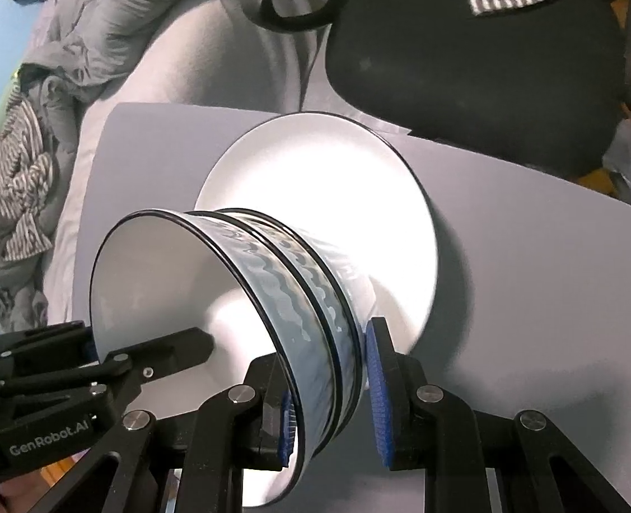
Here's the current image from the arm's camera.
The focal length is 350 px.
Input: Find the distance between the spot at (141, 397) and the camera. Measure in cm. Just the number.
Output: 13.1
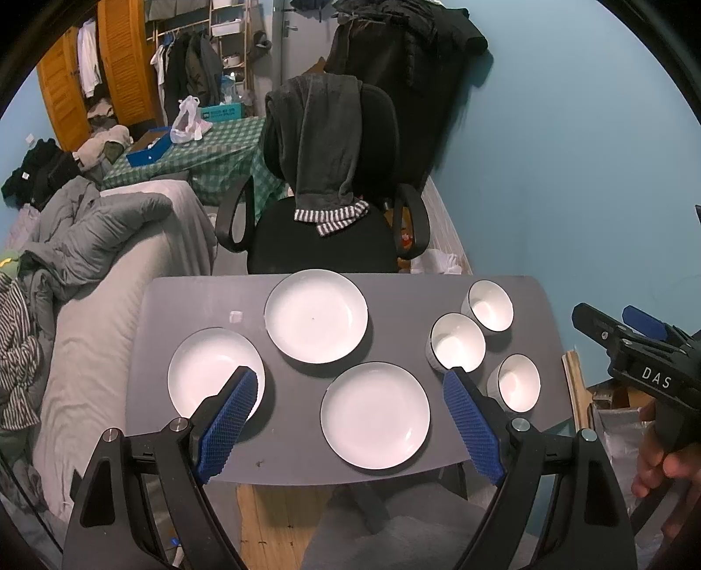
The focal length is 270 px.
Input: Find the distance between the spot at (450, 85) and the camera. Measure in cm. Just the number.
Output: 74.7
